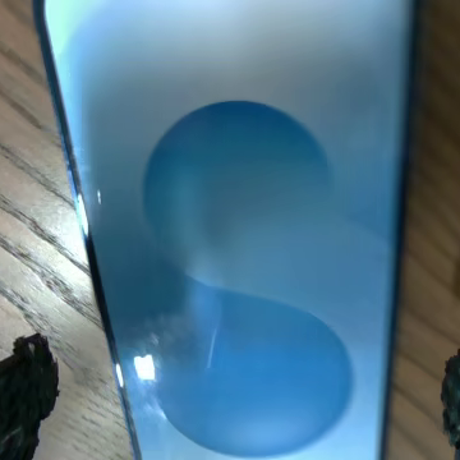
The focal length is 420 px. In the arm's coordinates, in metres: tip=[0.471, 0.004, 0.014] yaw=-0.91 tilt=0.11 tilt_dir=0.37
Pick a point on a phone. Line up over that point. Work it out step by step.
Phone: at (233, 100)
Where the gripper would land: (243, 338)
Offset right in the picture ≈ -0.002 m
Offset up in the picture ≈ 0.059 m
Picture right, in the arm's axes = (cos(yaw), sin(yaw)) = (cos(-0.91), sin(-0.91)) = (0.614, -0.790)
Picture up, in the arm's axes = (-sin(yaw), cos(yaw)) = (0.790, 0.614)
Move = offset right × picture right + offset up × picture up = -0.002 × (0.614, -0.790) + 0.059 × (0.790, 0.614) = (0.045, 0.038) m
New position = tip + move = (0.471, 0.004) + (0.045, 0.038) = (0.516, 0.042) m
Distance to move = √(0.045² + 0.038²) = 0.059 m
Lined up before the move (within 0.02 m)? 0.059 ≥ 0.02, so no
